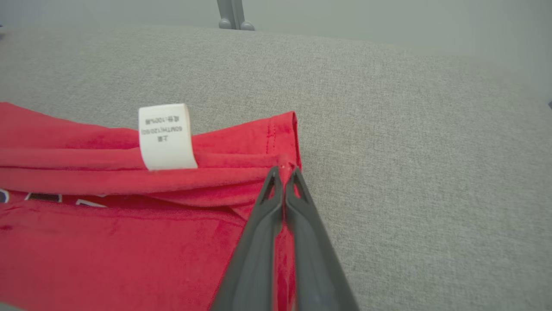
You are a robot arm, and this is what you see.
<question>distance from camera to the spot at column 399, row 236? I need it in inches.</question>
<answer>roughly 5.7 inches</answer>
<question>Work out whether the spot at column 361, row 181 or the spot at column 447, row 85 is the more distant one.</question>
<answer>the spot at column 447, row 85</answer>
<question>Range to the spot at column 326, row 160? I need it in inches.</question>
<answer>roughly 7.0 inches</answer>
